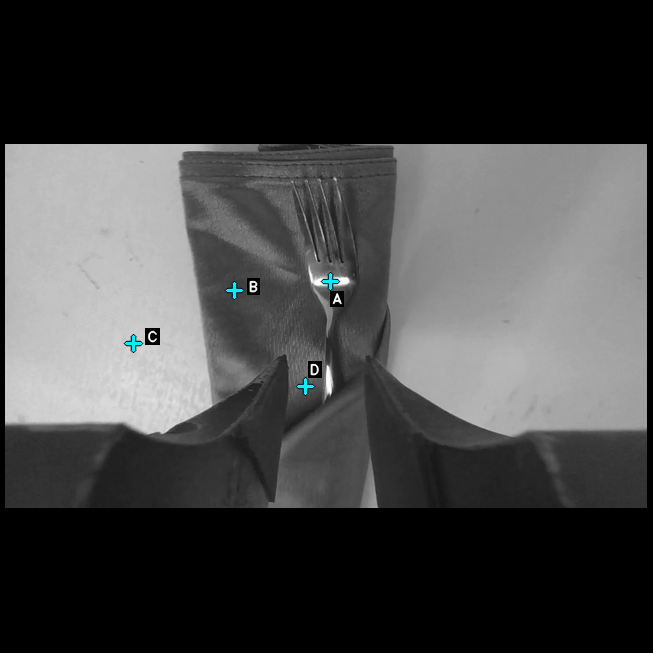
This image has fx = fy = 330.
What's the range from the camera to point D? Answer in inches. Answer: approx. 6.5 in
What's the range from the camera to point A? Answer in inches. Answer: approx. 5.9 in
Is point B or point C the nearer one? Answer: point B
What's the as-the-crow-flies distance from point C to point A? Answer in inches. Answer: approx. 4.7 in
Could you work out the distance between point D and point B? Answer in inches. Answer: approx. 2.3 in
